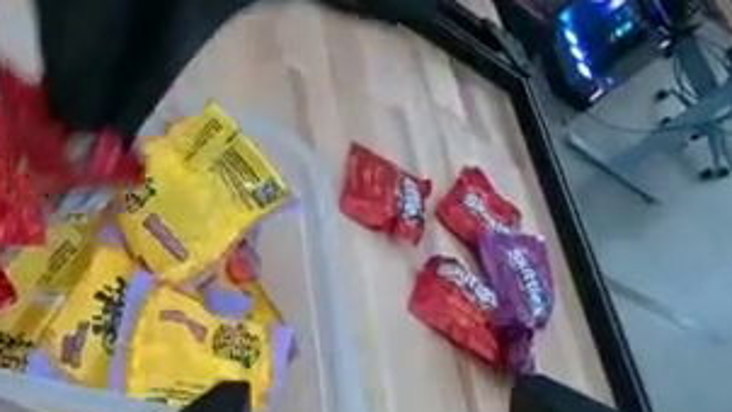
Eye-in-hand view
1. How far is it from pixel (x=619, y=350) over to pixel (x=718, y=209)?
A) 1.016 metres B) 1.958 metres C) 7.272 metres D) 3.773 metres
D)
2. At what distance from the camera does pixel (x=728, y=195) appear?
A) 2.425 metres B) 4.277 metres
B)
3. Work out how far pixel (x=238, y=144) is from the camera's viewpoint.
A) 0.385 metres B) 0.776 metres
A)
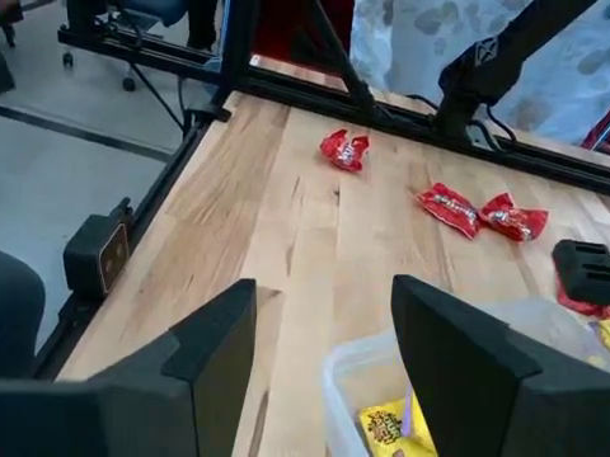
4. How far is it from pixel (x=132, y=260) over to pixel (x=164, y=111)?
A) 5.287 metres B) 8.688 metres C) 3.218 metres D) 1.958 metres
D)
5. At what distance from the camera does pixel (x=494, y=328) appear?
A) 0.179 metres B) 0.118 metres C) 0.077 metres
C)
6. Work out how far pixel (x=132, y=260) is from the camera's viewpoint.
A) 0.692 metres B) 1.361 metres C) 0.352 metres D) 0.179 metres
C)
